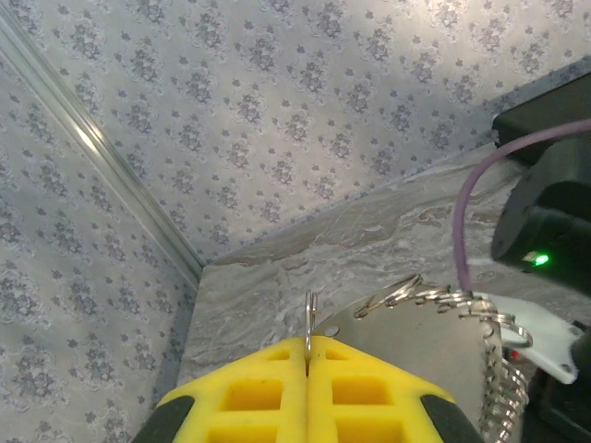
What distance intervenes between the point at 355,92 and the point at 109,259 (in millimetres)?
477

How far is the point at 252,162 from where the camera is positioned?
662 mm

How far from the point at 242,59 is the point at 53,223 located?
365mm

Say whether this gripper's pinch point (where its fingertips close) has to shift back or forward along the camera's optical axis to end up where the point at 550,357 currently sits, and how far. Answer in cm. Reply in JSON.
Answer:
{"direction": "forward", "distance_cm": 12.7}

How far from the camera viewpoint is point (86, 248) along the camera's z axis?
513 mm

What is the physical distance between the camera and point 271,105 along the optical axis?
613 mm

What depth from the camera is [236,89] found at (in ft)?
1.959

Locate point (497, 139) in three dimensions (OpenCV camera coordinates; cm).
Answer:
(31.9, -13.3, 58.1)

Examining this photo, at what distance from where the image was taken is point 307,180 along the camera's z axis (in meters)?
0.686

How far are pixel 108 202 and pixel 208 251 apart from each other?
0.722 feet

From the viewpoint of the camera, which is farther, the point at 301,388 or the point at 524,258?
the point at 524,258

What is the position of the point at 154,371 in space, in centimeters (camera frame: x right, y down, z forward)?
(-21.9, 22.5, 54.2)

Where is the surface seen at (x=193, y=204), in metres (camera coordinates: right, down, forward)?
(-0.205, -0.034, 0.697)

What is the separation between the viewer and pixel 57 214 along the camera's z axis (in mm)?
486

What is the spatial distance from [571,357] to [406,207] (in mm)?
392

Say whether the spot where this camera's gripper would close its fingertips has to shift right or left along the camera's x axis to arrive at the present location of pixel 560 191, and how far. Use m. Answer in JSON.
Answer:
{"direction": "right", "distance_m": 0.114}

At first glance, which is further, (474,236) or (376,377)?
(474,236)

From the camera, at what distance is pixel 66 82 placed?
0.573 m

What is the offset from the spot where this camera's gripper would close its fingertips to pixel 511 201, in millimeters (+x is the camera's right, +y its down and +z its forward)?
(122, -47, 118)

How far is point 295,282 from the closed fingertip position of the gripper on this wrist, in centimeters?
47.8

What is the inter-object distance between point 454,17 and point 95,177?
632 mm

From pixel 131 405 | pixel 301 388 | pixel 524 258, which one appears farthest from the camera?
pixel 131 405

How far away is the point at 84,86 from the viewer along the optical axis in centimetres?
57.9

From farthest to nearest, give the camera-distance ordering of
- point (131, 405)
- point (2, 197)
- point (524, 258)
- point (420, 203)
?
1. point (420, 203)
2. point (131, 405)
3. point (2, 197)
4. point (524, 258)

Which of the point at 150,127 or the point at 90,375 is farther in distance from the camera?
the point at 150,127

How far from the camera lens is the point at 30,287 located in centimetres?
40.7

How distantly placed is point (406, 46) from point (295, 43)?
180mm
